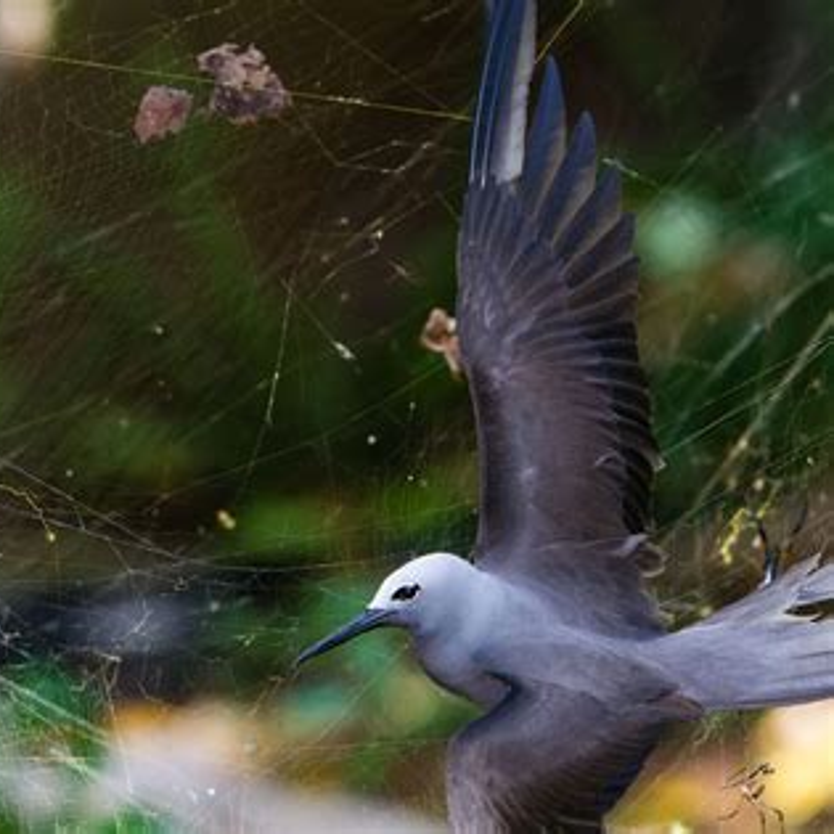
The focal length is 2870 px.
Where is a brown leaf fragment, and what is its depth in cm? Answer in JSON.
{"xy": [242, 83], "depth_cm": 105.8}
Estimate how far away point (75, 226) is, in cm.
105.4
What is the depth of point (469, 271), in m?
1.00
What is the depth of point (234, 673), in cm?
106.5
